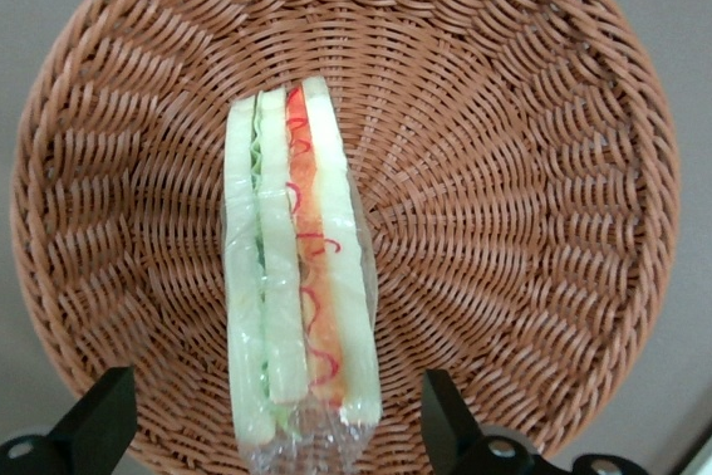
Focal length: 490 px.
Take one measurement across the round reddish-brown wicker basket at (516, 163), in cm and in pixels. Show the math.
Physical span ~ 29.0 cm
Edge pixels: (10, 213), (677, 213)
Apparent span = 677 - 10 = 667 px
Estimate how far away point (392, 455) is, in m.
0.26
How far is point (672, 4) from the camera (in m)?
0.25
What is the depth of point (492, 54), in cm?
23.6
